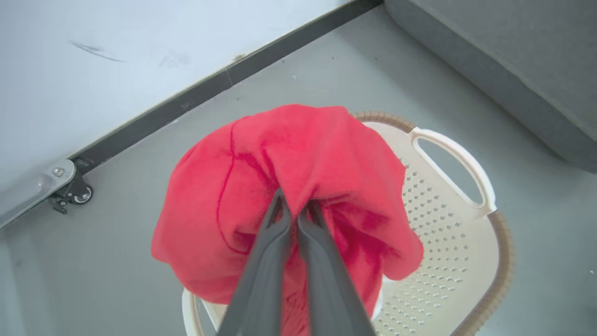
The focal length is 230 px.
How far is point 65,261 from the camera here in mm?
368

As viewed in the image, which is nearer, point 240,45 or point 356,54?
point 240,45

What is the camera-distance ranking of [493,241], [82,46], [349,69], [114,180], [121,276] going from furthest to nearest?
[349,69], [114,180], [121,276], [82,46], [493,241]

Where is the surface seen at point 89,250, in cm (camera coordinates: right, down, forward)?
(-35.5, 14.6, 37.4)

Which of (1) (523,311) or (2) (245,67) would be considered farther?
(2) (245,67)

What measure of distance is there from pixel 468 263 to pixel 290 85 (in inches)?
16.61

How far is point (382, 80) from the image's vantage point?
0.492m

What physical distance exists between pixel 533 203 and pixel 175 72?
2.191ft

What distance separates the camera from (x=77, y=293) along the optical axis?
349 mm

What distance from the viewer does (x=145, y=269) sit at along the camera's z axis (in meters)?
0.361

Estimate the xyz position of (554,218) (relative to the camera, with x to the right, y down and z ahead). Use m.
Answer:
(0.442, 0.094, 0.373)

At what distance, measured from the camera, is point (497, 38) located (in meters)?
0.311

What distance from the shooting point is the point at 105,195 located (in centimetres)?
40.9

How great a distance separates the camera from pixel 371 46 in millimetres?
530

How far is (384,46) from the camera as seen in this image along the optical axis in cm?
52.9

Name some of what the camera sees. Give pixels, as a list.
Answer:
- red clothing (298, 159)

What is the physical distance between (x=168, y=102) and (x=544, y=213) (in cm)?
70.4
